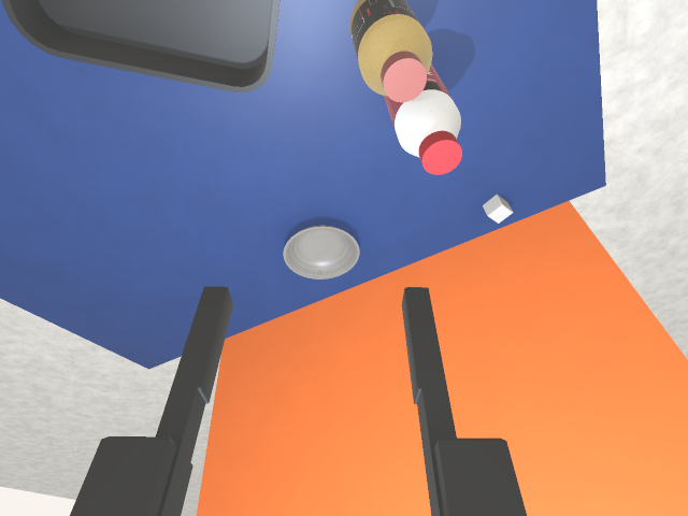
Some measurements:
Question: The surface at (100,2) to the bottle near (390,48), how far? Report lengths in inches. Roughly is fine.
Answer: Roughly 10 inches.

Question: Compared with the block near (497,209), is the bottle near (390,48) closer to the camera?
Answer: Yep.

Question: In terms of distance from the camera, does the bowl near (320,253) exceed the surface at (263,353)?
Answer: Nope.

